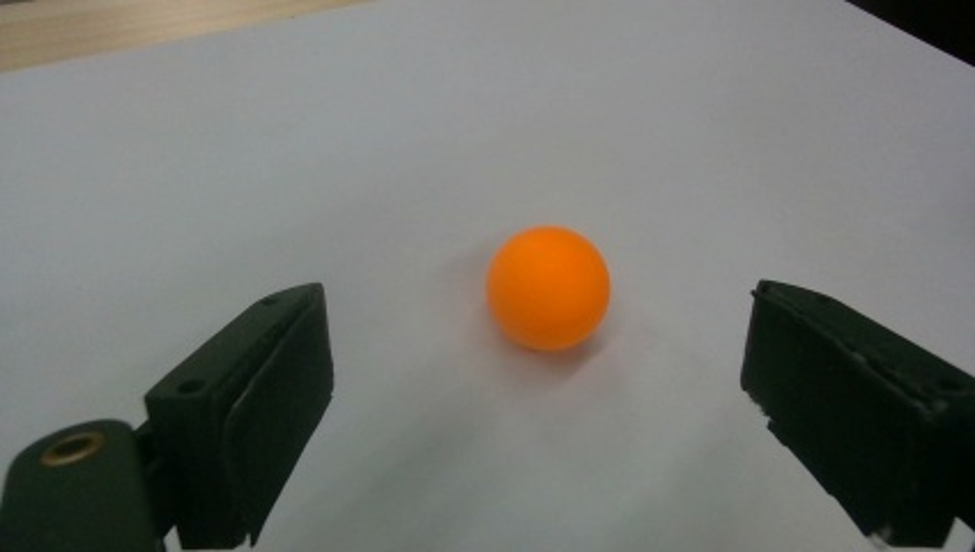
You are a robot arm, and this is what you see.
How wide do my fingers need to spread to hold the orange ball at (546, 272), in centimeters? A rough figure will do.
about 4 cm

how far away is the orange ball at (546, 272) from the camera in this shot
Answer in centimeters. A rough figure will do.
about 15 cm

